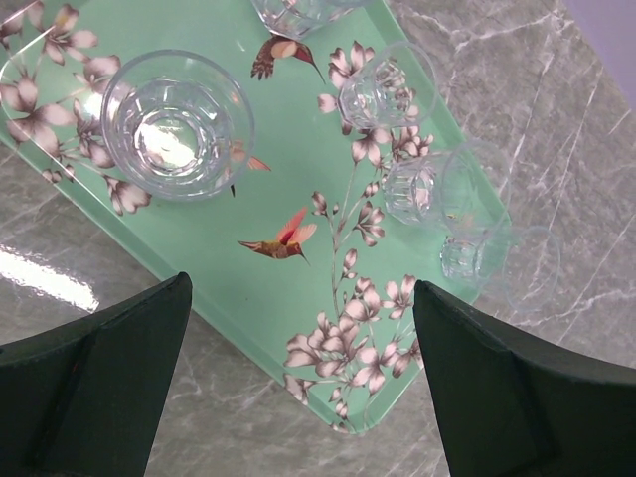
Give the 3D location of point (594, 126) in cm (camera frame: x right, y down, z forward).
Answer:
(38.5, -15.8, 53.2)

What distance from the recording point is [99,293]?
11.58 inches

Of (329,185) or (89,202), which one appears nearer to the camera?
(89,202)

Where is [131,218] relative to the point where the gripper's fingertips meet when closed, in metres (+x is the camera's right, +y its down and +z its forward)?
(-0.135, -0.035, 0.145)

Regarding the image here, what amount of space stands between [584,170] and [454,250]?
0.264 meters

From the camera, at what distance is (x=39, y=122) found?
0.262m

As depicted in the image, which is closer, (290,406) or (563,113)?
(290,406)

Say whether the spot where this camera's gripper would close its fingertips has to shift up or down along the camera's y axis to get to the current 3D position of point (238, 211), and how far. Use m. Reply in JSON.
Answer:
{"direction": "up", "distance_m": 0.043}

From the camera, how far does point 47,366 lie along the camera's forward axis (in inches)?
2.81

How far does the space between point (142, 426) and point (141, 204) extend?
219 millimetres

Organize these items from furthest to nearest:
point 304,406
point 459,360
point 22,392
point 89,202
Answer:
point 304,406 → point 89,202 → point 459,360 → point 22,392

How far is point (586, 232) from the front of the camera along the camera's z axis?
1.811ft

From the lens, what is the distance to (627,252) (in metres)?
0.605

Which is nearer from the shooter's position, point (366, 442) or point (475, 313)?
point (475, 313)

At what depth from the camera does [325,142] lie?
1.161ft

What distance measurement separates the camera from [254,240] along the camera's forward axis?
0.337m

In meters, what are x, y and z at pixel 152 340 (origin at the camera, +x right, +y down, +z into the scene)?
(-0.049, 0.030, 0.115)

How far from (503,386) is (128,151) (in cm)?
28.9

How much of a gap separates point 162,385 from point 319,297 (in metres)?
0.252

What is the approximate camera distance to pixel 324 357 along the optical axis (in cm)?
38.2

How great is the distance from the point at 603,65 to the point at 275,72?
0.477m

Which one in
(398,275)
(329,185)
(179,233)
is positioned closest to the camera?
(179,233)

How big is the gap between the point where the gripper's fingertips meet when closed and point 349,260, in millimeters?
234

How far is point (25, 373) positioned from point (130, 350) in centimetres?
3.7

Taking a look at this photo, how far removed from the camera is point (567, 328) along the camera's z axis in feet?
1.840

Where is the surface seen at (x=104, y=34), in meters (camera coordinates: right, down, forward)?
(-0.150, -0.146, 0.272)

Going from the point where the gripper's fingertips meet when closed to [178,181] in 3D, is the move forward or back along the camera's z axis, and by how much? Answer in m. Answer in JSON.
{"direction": "forward", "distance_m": 0.155}
